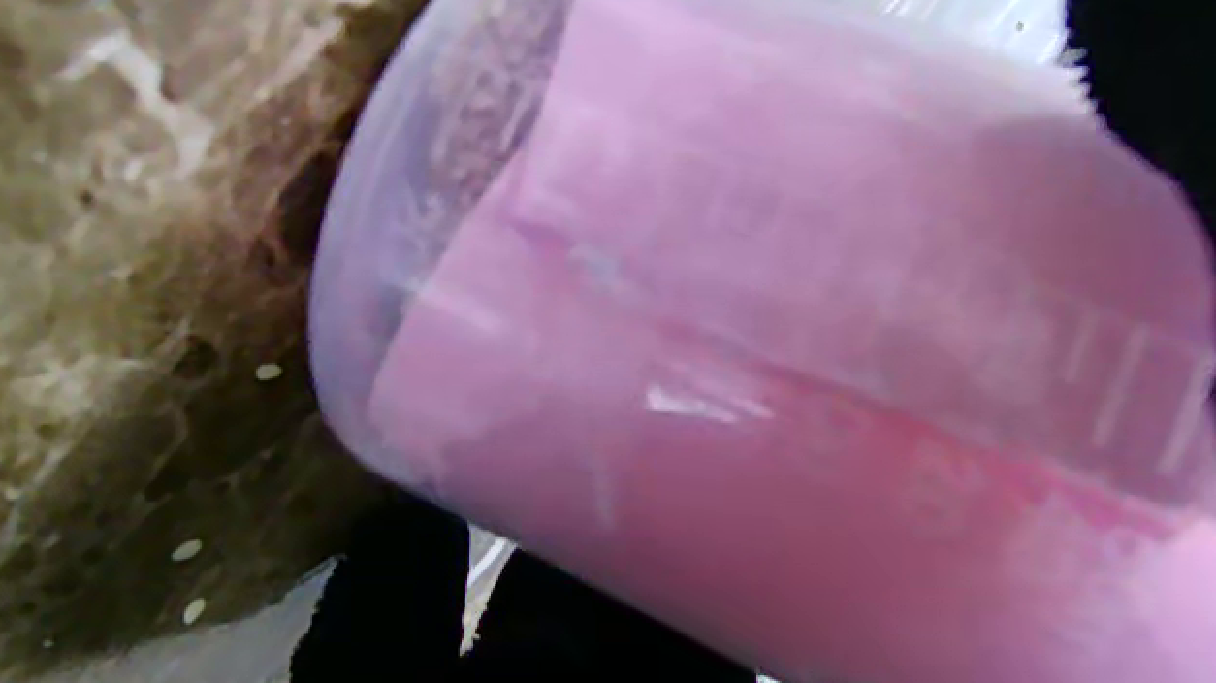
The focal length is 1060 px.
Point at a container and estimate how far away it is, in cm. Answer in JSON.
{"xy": [768, 301], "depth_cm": 8.5}
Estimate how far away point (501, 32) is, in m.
0.090
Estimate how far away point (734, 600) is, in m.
0.089
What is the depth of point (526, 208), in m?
0.089
